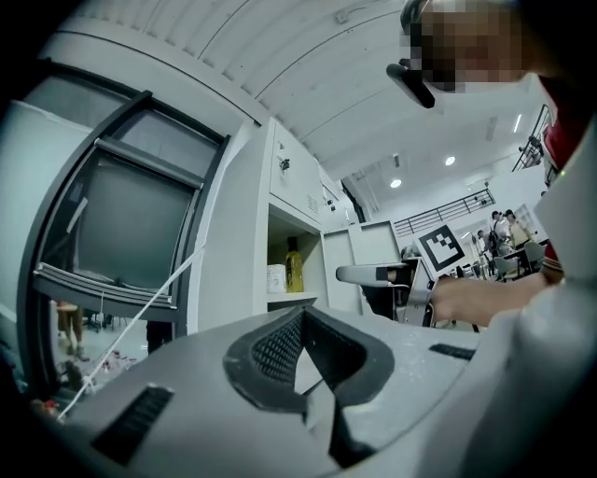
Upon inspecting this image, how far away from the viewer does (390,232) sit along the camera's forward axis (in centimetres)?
43.1

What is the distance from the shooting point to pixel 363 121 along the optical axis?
138.0 cm

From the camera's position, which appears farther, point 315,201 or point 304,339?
point 315,201

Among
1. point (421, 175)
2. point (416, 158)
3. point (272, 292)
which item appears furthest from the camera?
point (421, 175)

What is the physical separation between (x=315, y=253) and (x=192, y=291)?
0.634m

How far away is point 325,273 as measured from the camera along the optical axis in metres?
0.471

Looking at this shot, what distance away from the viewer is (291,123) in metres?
1.423

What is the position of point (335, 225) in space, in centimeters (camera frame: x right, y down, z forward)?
(17.1, -5.6, 65.3)

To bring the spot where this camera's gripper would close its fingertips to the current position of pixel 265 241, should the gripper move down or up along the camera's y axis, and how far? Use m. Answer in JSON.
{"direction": "up", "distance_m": 0.045}

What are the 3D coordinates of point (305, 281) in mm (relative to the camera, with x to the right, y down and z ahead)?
(23, 168, 519)

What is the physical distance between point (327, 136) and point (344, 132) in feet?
0.751

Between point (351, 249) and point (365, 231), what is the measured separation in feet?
0.280

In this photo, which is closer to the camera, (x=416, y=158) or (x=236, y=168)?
(x=236, y=168)

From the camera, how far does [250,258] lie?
10.48 inches

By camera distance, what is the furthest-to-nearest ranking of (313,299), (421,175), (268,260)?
(421,175), (268,260), (313,299)

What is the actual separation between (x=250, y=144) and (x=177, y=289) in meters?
0.828

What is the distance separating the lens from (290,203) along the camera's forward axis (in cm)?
41.3

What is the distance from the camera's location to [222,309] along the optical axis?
0.989 ft

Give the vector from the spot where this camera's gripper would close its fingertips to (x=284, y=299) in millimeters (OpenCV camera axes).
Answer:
(-46, 112, 246)

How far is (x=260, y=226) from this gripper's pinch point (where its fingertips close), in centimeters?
22.0

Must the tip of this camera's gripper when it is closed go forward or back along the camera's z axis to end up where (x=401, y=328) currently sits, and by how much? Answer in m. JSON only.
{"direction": "back", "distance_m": 0.054}

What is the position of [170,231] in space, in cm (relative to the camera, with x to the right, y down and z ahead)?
(-83.0, -4.0, 71.8)

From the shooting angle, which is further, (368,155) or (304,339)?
(368,155)

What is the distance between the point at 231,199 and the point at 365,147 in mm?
1985

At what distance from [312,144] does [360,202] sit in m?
5.178

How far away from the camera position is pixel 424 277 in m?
0.139

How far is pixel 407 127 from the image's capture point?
1.296 m
